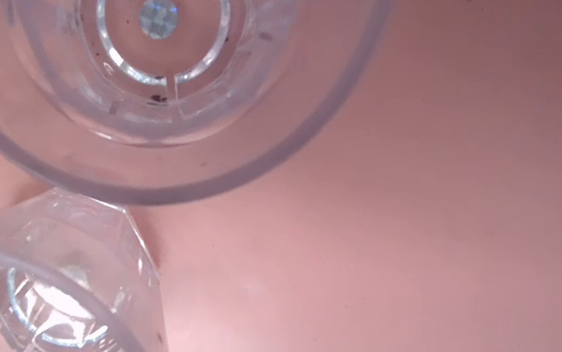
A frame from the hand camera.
What's the distance from my viewpoint to point column 208, row 222? 17.4cm
how much further is point column 489, row 228 than point column 152, row 213 from the cam 2.6cm
Where along the depth axis is point column 354, row 282, counting from the camera? 19.0cm
How far into the scene is point column 241, row 290, counting from the camera? 18.1cm
What's the distance to point column 366, row 227 from the camera position? 18.7cm
Depth estimate for point column 294, row 334, please. 18.9cm
What distance separates point column 366, row 227 from point column 208, row 222? 5.7cm
In the actual world, point column 241, row 290 is how far from point column 152, row 213? 4.3cm
